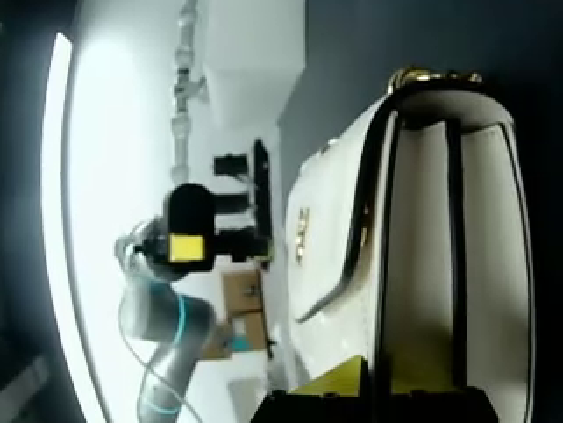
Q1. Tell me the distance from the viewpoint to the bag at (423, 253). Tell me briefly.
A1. Approximately 11.0 centimeters.

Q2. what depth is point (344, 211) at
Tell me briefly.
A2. Maybe 11.9 centimeters.

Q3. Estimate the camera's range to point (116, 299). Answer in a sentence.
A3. It's 281.5 centimeters away.

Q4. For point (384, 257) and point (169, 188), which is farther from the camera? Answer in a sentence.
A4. That would be point (169, 188).

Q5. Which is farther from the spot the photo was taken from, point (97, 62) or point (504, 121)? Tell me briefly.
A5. Looks like point (97, 62).

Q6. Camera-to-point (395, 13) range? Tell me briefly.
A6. Somewhere near 20.5 centimeters.

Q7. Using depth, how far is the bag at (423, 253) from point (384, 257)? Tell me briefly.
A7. Approximately 1.7 centimeters.

